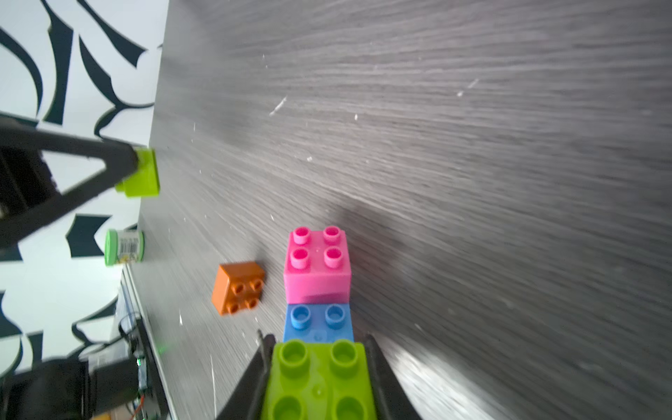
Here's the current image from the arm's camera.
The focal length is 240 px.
Using screen coordinates where y increases downward, is the dy needed to move a cursor from the square pink brick @ (x=318, y=273) to the lime green square brick @ (x=318, y=387) positive or negative?
A) negative B) positive
B
If the gripper moves right in the camera's view, relative to the square orange plastic brick @ (x=239, y=282) is it heading away from it or toward it?
A) toward it B) away from it
B
